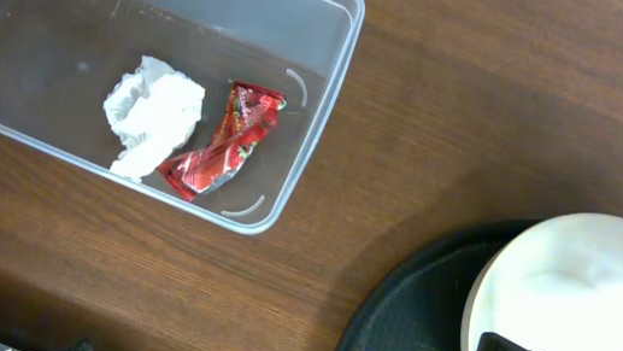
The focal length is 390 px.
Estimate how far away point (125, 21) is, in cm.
35.5
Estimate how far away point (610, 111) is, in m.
0.368
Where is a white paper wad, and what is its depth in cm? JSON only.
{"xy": [153, 107], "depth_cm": 31.0}
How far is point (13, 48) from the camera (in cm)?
34.5
